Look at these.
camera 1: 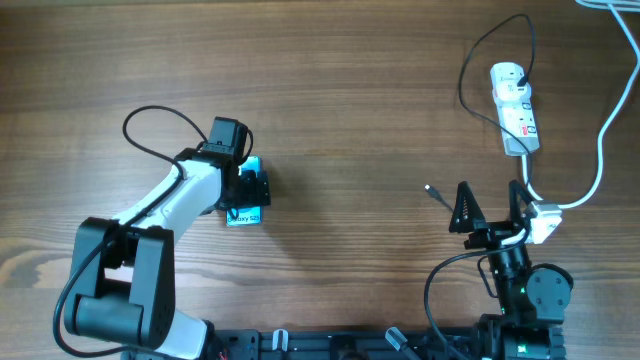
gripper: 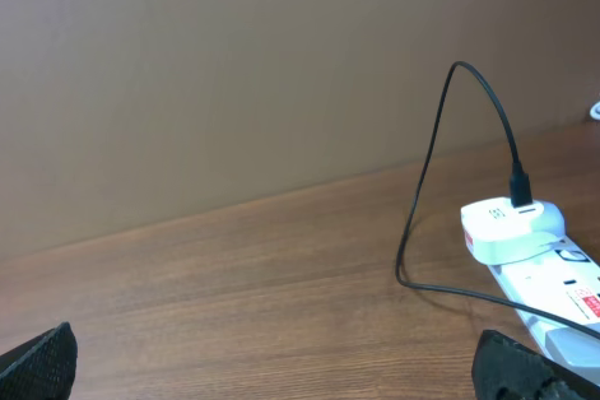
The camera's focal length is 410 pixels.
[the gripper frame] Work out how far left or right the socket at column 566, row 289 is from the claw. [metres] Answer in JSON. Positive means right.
{"right_m": 0.20}

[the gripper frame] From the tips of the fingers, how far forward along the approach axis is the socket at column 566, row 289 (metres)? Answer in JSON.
{"value_m": 0.16}

